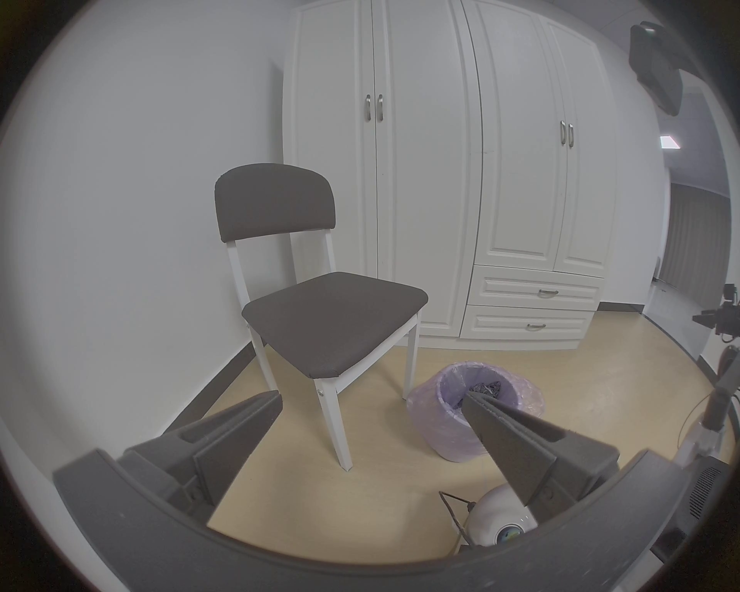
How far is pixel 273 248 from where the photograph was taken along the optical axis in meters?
1.033

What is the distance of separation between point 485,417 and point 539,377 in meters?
1.029

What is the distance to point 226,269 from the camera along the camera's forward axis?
730 millimetres

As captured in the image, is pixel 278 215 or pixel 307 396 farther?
pixel 307 396

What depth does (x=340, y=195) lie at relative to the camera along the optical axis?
0.741m

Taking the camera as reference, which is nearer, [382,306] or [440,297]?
[382,306]

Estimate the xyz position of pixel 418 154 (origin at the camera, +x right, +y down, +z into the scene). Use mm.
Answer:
(181, -520, 629)

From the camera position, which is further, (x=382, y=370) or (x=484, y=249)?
(x=382, y=370)

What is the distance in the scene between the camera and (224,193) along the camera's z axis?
387mm

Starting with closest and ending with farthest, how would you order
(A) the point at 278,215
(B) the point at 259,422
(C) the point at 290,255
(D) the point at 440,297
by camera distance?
(B) the point at 259,422
(A) the point at 278,215
(D) the point at 440,297
(C) the point at 290,255

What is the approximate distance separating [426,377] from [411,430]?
0.872ft

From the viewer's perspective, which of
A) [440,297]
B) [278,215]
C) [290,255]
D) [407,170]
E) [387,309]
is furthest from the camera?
[290,255]

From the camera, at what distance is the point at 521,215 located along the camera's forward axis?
0.641 m

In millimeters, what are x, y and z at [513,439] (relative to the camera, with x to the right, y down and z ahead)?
(47, 46, 47)

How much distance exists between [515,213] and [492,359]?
0.673m

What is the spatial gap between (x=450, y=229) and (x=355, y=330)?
59.0cm

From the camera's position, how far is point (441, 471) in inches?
17.32

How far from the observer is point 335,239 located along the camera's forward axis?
32.39 inches

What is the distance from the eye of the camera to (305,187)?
0.560m

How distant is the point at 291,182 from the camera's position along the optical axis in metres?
0.520

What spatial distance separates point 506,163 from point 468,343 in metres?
0.814

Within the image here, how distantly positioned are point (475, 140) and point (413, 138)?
0.232 meters

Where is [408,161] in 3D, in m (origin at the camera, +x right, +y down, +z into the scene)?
(0.145, -0.498, 0.646)
